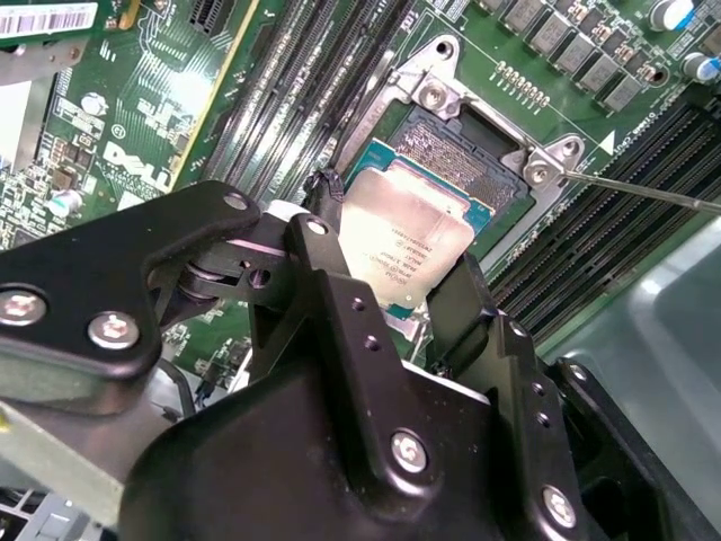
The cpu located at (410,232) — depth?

14.1 centimetres

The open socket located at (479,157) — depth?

15.8 centimetres

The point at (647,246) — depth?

17.1 centimetres

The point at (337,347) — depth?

7.4 centimetres

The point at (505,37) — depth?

14.0 centimetres

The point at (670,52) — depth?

13.9 centimetres

